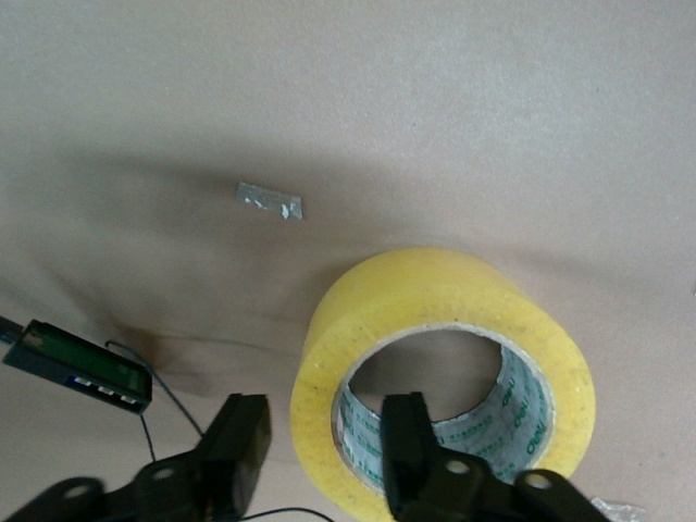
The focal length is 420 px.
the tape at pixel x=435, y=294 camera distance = 12.9 centimeters
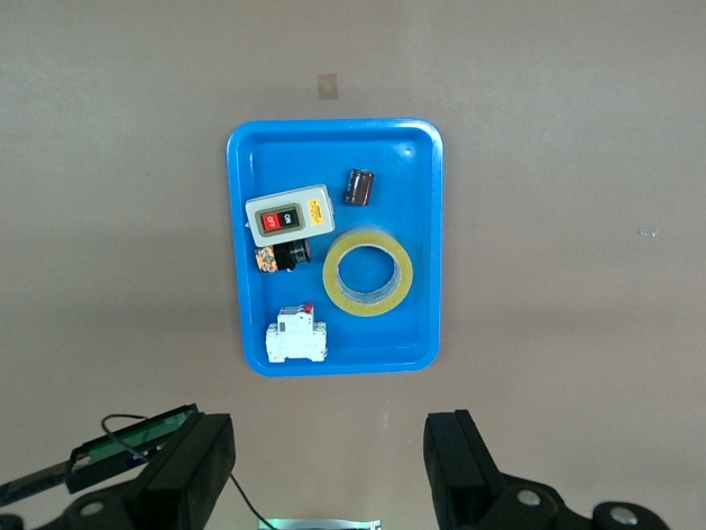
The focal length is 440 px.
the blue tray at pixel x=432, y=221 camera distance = 55.4 centimeters
